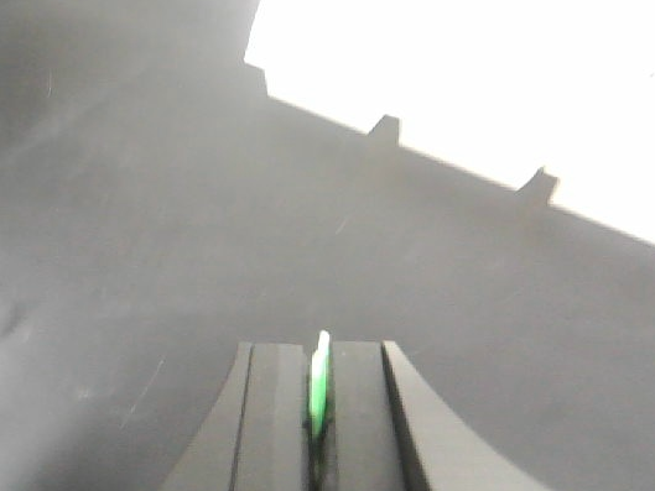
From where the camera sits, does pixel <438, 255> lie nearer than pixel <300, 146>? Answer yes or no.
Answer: Yes.
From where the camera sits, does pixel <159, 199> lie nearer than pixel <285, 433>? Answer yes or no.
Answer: No.
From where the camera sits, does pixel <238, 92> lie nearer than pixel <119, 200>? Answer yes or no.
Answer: No.
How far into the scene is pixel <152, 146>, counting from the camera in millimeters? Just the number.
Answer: 613
